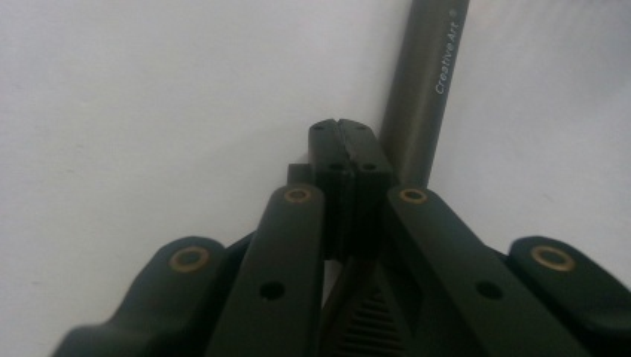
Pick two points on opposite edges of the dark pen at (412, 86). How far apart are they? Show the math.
Real size ~ 1.7 cm
Endpoints: (394, 82), (447, 95)
Size in the image = sqrt((447 - 394)**2 + (95 - 82)**2) = 55 px
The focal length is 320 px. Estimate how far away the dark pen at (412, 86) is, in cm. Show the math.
Distance = focal length * real size / size in the image = 320 * 1.7 / 55 = 9.9 cm
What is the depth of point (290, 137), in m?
0.110
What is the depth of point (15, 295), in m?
0.096
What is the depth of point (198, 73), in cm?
10.9
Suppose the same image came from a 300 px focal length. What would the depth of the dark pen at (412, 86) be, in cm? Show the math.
Distance = focal length * real size / size in the image = 300 * 1.7 / 55 = 9.3 cm
